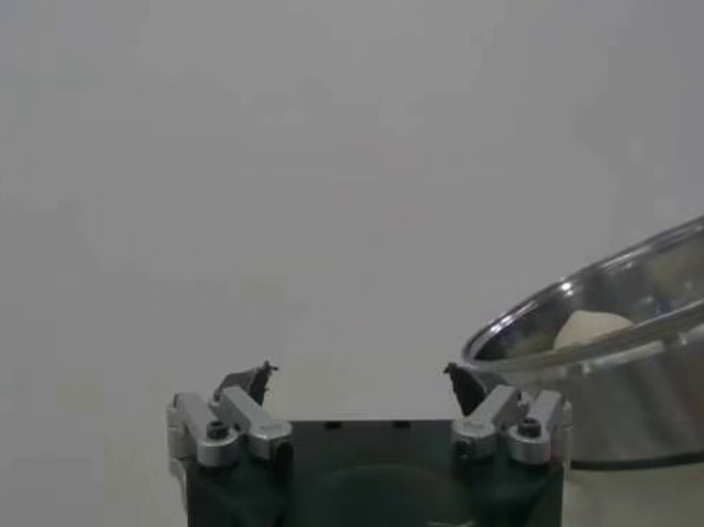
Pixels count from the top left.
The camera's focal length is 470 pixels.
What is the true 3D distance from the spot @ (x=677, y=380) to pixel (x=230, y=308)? roughly 48.4 cm
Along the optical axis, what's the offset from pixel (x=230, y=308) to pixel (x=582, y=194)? roughly 14.8 cm
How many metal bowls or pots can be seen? One
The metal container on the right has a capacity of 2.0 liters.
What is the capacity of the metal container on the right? The metal container has a capacity of 2.0 liters.
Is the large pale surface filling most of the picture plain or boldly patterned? Mostly plain
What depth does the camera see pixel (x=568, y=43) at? roughly 79.2 cm
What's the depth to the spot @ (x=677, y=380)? roughly 24.3 cm
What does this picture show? A robot gripper with open fingers is in front of a pale surface, with a shiny metal container holding a whitish object at the right.
